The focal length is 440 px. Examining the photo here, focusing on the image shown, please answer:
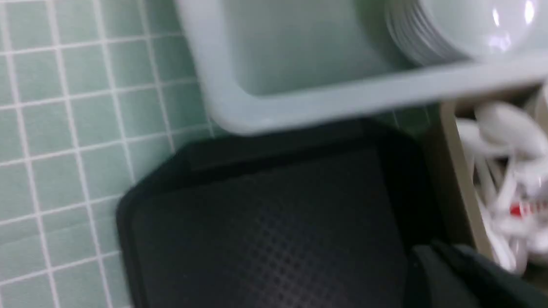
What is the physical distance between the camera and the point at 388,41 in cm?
49.6

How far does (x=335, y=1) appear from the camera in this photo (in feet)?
1.605

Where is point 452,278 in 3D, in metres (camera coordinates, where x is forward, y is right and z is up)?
(0.094, 0.038, -0.027)

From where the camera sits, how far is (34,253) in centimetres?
36.6

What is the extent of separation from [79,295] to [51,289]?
0.072 feet

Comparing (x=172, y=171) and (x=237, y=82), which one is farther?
(x=172, y=171)

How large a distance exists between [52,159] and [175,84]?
12.7 centimetres

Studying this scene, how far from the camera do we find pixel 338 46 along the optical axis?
1.570 feet

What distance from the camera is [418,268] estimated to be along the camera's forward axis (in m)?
0.099

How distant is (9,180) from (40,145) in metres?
0.037

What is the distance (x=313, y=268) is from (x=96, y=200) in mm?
207

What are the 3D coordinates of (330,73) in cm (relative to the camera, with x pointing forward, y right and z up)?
(46.9, 6.0, 8.5)

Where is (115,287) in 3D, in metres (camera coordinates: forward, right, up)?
(0.376, -0.134, -0.113)

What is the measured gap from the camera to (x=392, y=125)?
0.479 meters

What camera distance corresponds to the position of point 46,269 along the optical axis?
366 mm

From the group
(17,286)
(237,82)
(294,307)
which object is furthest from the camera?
(294,307)

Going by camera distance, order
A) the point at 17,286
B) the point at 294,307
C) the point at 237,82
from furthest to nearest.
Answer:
1. the point at 294,307
2. the point at 17,286
3. the point at 237,82

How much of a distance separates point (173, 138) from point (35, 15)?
16.3cm

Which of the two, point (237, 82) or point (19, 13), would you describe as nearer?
point (237, 82)

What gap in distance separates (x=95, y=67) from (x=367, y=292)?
1.096 ft

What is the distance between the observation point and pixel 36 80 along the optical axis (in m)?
0.393

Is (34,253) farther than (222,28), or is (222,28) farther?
(34,253)

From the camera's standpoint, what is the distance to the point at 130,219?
38.4 centimetres
